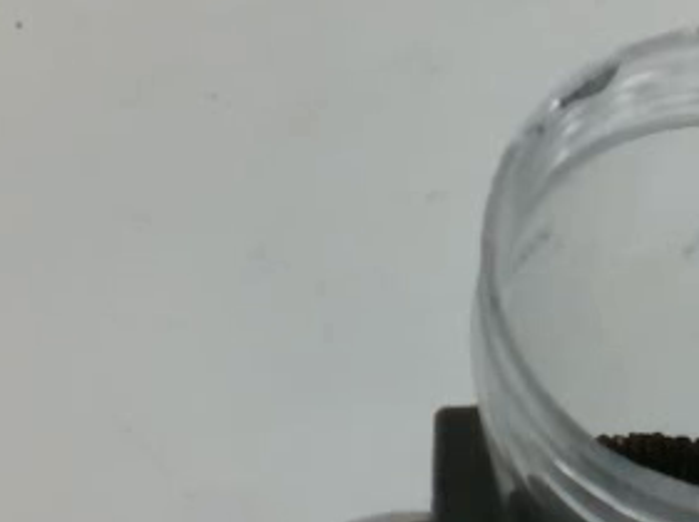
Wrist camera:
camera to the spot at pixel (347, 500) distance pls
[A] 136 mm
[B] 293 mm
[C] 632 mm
[C] 632 mm
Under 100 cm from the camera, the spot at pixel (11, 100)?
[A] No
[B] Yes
[B] Yes
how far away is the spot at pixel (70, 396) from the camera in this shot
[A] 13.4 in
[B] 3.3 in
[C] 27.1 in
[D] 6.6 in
[C] 27.1 in
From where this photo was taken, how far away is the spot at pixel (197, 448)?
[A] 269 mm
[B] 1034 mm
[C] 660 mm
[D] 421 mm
[C] 660 mm
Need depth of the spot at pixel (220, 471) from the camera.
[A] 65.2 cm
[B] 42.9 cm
[A] 65.2 cm
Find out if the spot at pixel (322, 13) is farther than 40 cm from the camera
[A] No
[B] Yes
[B] Yes
